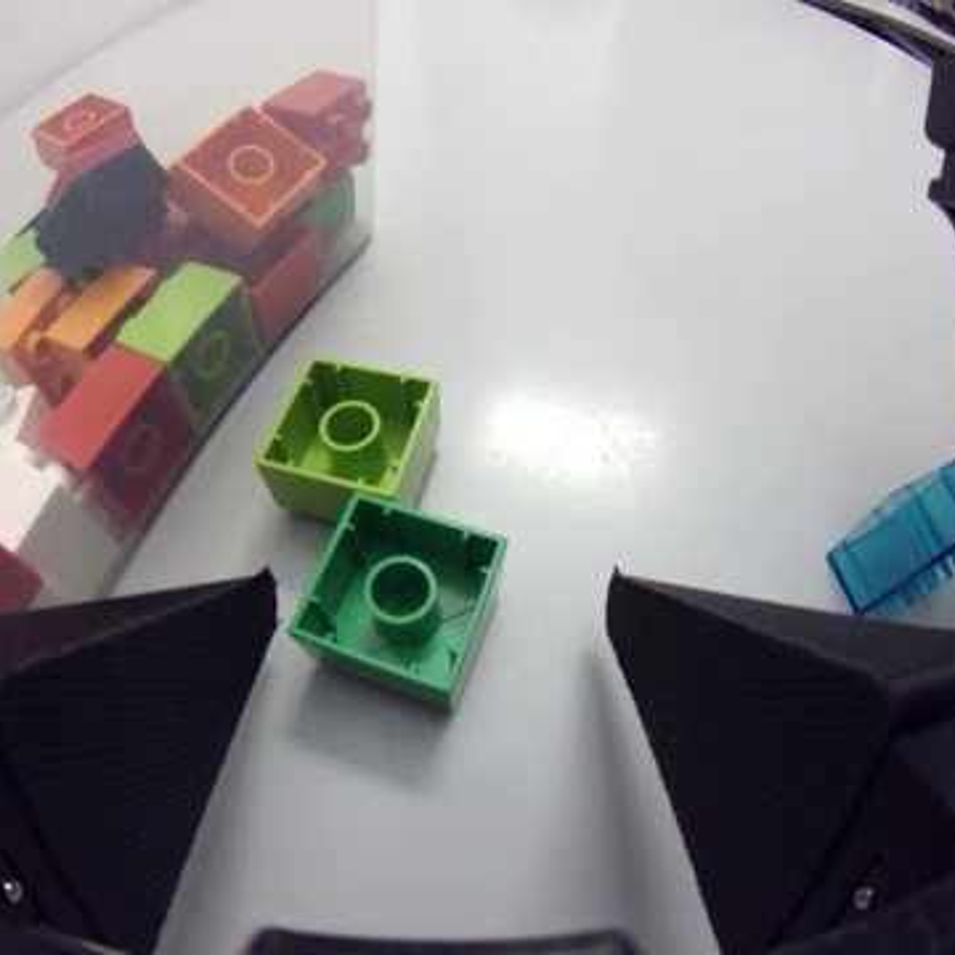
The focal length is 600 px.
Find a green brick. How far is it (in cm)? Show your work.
Position in the image: (348, 446)
Endpoints: (333, 518), (365, 367)
Size in pixels = sqrt((365 - 333)^2 + (518 - 367)^2) = 154 px
True size ≈ 3.5 cm
Depth = focal length * true size / size in pixels = 600 * 3.5 / 154 = 13.6 cm
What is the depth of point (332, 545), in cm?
11.0
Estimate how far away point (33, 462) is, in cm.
10.2
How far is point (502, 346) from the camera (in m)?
0.171
